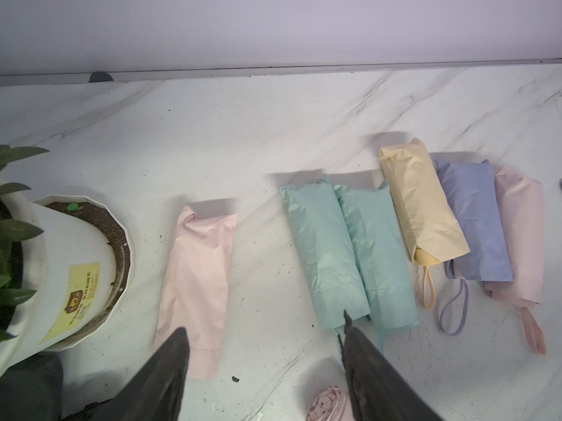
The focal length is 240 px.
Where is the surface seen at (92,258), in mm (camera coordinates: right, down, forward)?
(-193, 45, 234)

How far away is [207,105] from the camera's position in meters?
0.348

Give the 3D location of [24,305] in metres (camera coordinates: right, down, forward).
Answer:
(-0.165, 0.057, 0.146)

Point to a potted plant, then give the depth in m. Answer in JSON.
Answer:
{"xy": [78, 270], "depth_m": 0.210}

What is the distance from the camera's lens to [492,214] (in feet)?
1.104

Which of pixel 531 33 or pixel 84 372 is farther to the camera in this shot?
pixel 531 33

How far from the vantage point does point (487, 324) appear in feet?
1.150

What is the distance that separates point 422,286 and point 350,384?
31.1 centimetres

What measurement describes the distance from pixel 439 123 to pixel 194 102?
1.309 feet

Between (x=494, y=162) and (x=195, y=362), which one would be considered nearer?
(x=195, y=362)

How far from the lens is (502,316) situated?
0.356 meters

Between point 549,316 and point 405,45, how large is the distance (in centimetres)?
44.9

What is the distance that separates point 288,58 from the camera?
386mm

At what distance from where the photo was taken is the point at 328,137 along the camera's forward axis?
14.56 inches

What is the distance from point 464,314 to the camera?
0.346 metres

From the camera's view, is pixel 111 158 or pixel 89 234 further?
pixel 111 158

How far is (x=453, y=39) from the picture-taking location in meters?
0.410

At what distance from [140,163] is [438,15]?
479 mm
